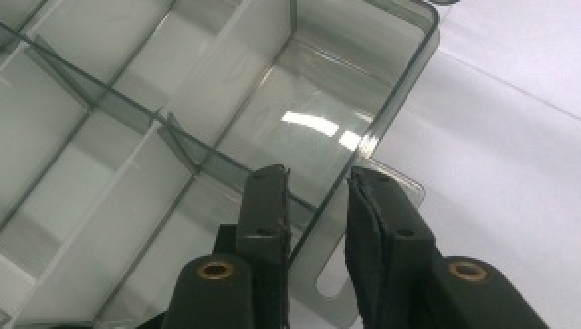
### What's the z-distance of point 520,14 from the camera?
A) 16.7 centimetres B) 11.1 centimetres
A)

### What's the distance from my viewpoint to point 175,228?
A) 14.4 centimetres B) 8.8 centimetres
A)

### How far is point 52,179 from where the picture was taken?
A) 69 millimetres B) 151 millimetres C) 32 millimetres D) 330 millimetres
B)

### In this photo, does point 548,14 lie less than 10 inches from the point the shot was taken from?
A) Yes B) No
A)

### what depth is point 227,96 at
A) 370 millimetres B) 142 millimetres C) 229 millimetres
B)

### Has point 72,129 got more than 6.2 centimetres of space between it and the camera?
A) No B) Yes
B)

